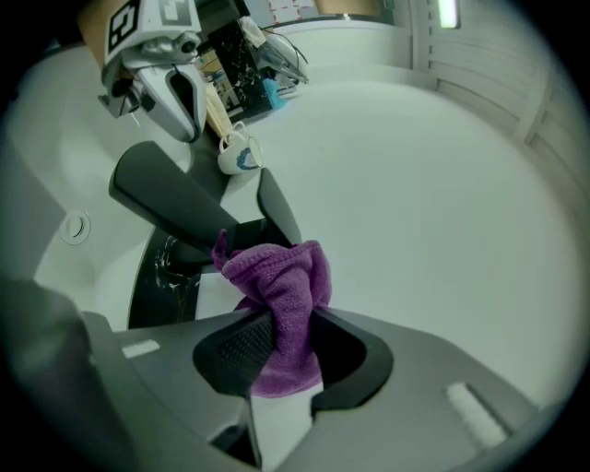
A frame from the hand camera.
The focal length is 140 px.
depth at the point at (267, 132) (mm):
461
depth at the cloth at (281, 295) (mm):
86
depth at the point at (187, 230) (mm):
82
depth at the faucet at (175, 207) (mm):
74
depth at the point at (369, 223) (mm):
182
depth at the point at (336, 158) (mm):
276
